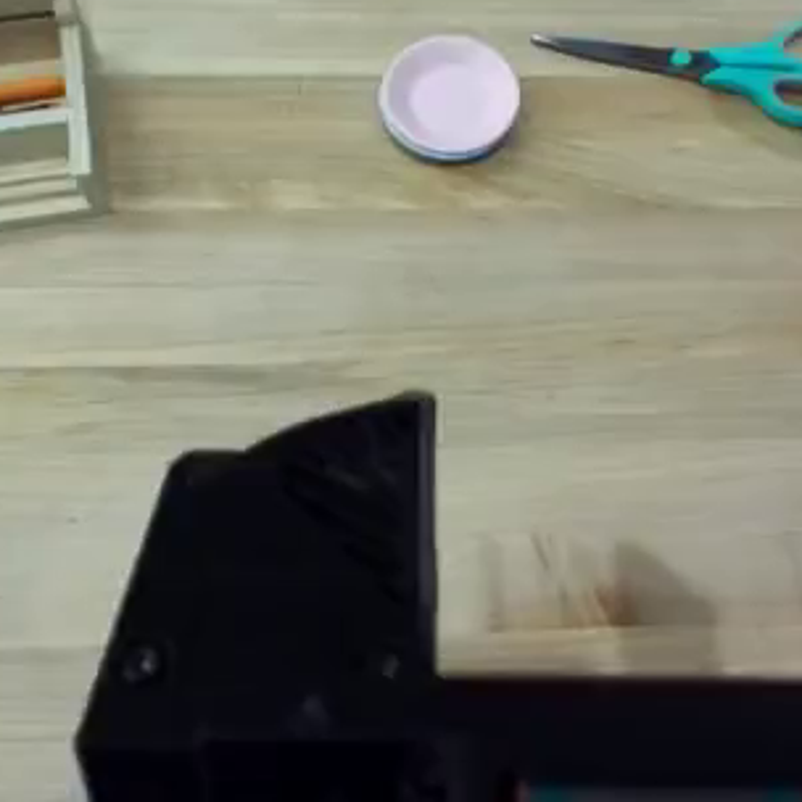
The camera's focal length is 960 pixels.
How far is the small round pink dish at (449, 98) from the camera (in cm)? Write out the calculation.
Actual span ≈ 8.1 cm
Edge pixels: (378, 97), (518, 97)
Span in pixels = 518 − 378 = 140 px
Depth = focal length × actual span ÷ span in pixels = 960 × 8.1 ÷ 140 = 55.5 cm
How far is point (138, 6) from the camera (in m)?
0.589
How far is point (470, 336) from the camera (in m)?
0.515
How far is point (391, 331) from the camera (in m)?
0.514
